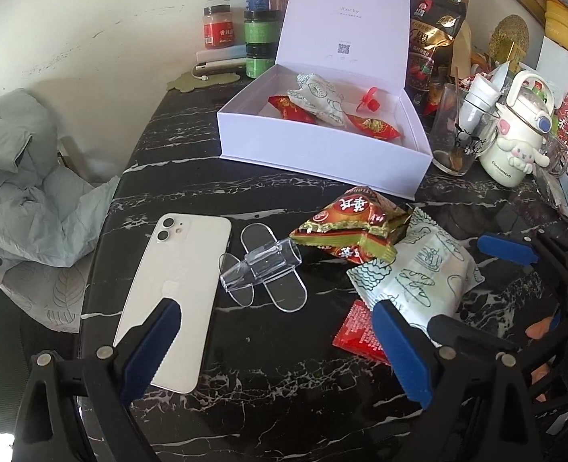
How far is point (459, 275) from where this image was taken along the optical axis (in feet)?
0.463

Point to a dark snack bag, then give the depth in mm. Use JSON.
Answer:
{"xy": [434, 43], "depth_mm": 296}

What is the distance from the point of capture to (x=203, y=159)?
0.270 m

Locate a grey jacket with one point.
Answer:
(16, 184)

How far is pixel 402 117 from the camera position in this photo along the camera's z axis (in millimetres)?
314

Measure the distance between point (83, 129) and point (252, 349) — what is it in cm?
80.8

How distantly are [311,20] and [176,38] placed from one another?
343 millimetres

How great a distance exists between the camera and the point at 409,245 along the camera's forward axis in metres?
0.158

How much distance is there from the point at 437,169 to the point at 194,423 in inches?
15.06

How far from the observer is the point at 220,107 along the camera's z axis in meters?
0.358

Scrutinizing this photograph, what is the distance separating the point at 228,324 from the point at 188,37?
62.6cm

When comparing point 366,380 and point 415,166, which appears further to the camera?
point 415,166

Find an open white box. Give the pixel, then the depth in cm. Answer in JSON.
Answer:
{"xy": [317, 160], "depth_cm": 24.2}

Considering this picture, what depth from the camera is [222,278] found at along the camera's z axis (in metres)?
0.167

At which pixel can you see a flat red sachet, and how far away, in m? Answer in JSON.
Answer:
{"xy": [359, 333], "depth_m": 0.154}

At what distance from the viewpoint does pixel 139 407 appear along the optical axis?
0.116m

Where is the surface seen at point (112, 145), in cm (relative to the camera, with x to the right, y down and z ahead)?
(-53.6, -26.9, 60.4)

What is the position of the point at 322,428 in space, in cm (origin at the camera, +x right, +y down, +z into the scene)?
(2.6, 12.6, 11.9)

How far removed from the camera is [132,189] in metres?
0.240

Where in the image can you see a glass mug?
[456, 140]

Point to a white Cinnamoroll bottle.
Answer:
(514, 136)

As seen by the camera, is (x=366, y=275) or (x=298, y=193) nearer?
(x=366, y=275)

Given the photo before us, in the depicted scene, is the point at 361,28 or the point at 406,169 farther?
the point at 361,28
